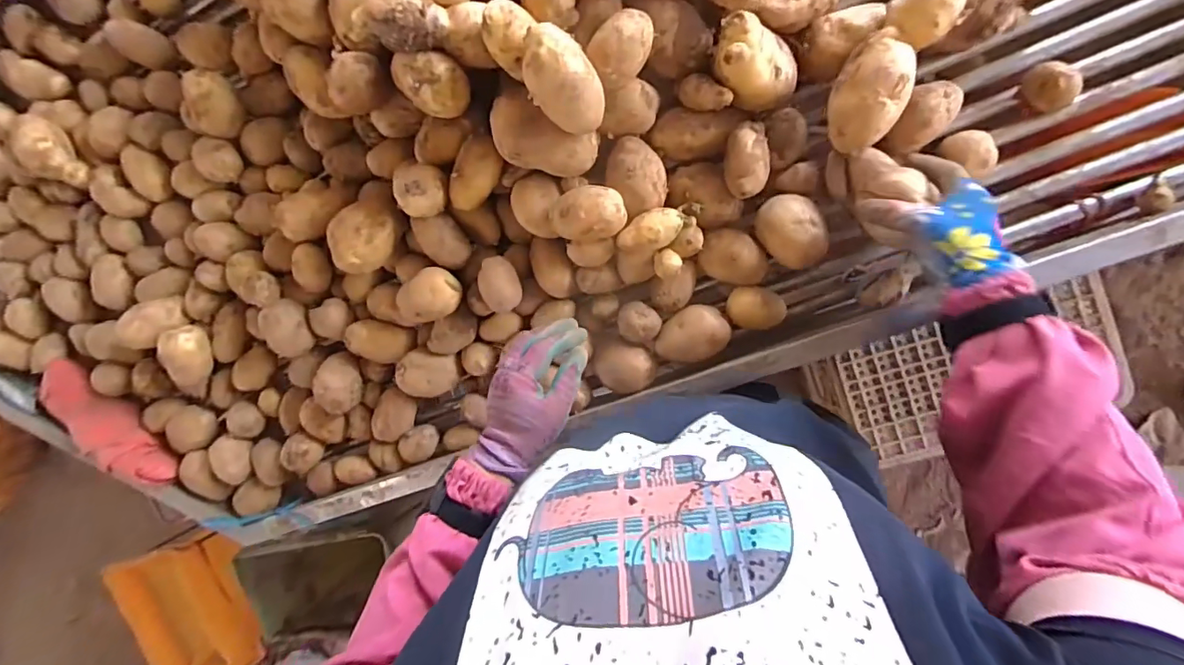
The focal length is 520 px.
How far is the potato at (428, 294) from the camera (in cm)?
61.7
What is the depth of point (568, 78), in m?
0.450
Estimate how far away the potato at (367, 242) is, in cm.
62.4
